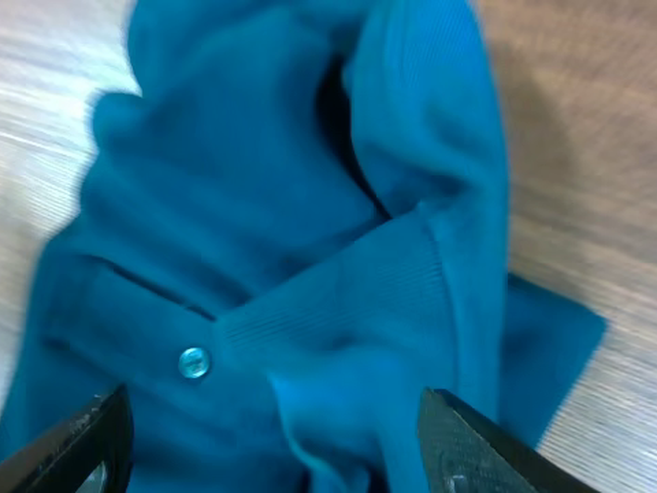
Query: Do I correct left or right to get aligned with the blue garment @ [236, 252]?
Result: Left
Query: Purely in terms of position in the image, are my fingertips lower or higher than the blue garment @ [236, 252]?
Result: Lower
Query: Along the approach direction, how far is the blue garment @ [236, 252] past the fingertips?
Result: 0.084 metres
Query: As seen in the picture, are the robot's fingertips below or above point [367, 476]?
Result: Above
